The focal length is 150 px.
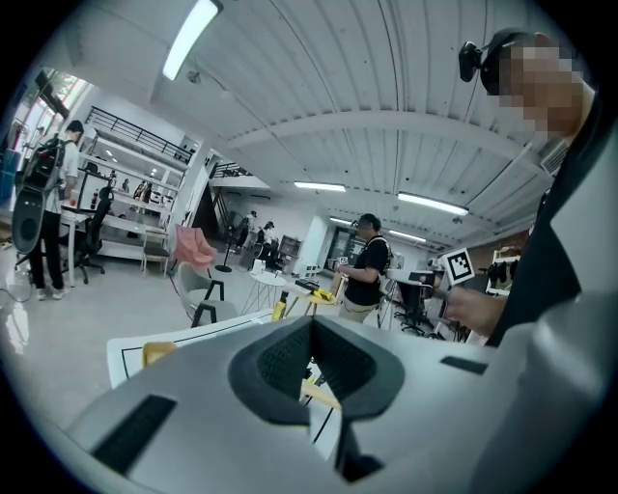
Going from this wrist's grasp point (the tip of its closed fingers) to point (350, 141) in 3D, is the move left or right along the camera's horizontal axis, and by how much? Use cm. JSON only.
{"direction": "right", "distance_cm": 59.5}

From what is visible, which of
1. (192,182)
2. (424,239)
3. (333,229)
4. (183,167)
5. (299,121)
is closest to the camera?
(299,121)

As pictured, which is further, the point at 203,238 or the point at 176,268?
the point at 203,238

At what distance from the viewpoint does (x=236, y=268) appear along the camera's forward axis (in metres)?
3.63

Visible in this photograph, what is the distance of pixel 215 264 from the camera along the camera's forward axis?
10.775 feet

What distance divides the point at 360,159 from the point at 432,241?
156.31 inches

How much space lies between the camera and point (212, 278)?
2519 mm

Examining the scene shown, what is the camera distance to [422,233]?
4.08 metres

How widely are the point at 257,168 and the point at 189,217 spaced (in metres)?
2.75

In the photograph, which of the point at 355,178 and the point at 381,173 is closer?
the point at 381,173

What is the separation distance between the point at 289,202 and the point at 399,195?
356.7cm

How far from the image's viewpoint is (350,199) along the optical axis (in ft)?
13.17

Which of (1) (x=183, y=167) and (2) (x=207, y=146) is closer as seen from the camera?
(1) (x=183, y=167)

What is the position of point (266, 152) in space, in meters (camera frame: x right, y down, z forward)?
(-0.977, -2.104, 2.851)

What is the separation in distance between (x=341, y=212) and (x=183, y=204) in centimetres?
457.7

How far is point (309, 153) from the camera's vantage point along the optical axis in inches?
100.12

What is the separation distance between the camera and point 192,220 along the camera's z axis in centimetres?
395.9

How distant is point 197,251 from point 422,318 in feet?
17.40

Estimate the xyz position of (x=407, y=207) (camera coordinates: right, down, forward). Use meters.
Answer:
(2.417, -0.973, 3.174)

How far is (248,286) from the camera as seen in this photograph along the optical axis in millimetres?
2871

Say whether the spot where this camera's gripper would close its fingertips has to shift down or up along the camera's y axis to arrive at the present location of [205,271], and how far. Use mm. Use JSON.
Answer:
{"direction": "down", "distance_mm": 439}

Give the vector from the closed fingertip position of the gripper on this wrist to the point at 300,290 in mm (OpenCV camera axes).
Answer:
(-102, 408, 1372)

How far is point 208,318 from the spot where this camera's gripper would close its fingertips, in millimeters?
1235

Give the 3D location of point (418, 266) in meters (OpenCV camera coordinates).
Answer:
(3.771, 0.693, 4.350)

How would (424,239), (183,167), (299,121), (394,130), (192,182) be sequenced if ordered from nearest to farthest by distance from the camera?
(394,130)
(299,121)
(183,167)
(192,182)
(424,239)

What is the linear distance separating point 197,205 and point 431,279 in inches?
220.97

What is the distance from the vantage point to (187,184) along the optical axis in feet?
7.23
